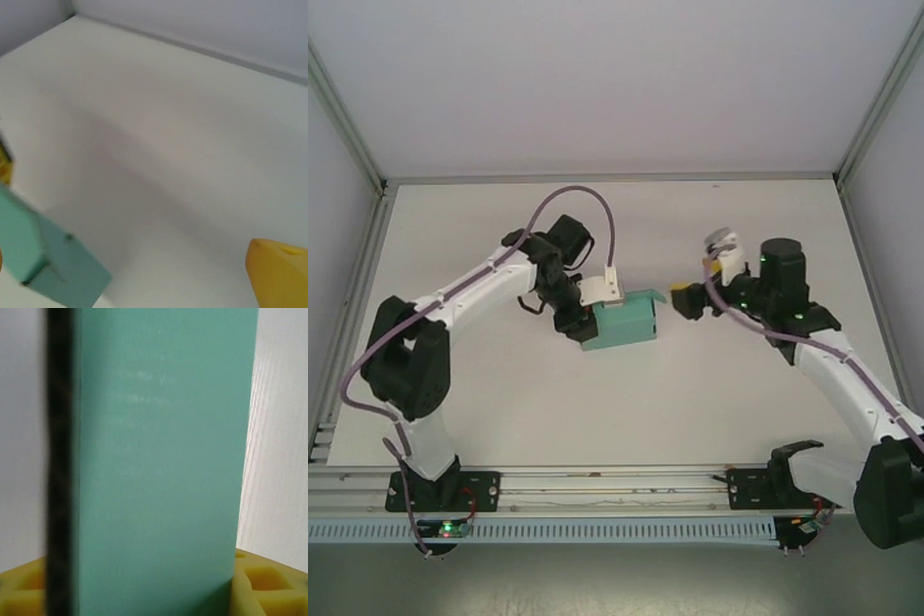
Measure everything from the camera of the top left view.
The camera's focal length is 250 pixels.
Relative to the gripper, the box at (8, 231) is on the left.
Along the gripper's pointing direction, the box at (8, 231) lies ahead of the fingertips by 51 millimetres.
